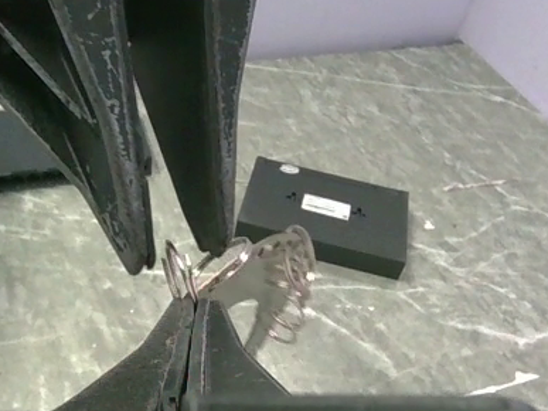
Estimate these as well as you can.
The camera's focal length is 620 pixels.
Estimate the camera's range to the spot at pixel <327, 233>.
Estimated at 22.7in.
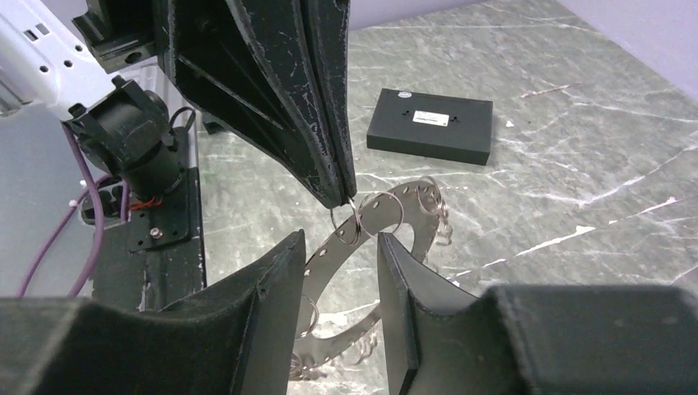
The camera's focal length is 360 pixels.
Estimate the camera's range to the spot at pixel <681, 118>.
Estimated at 19.3in.
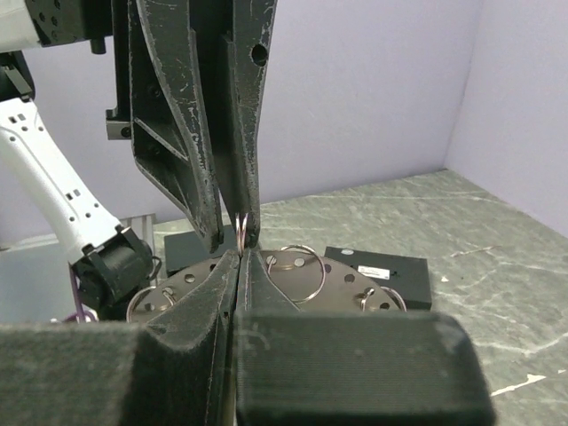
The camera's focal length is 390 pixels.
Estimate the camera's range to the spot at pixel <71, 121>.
Estimated at 25.0in.
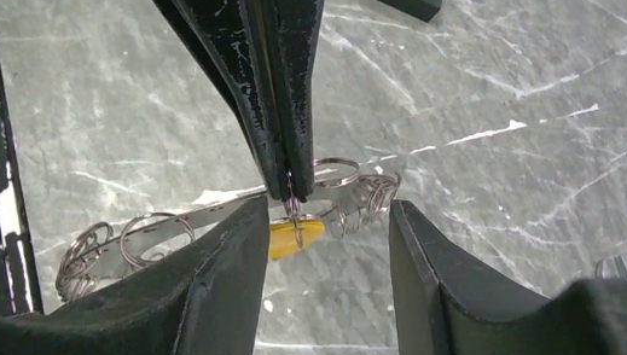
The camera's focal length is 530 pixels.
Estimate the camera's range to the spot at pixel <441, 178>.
Estimated at 17.9in.
